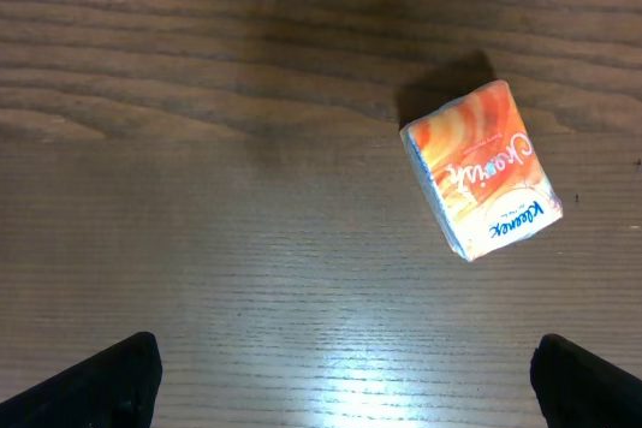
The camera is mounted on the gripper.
Robot self-check: advance 6 inches in gripper direction; still short of the orange tissue pack @ column 493, row 200?
Answer:
No
how far left or right do the fingers have to go to be in line with the orange tissue pack @ column 493, row 200
Report lengths in inches.
Answer:
Right by 2.7 inches
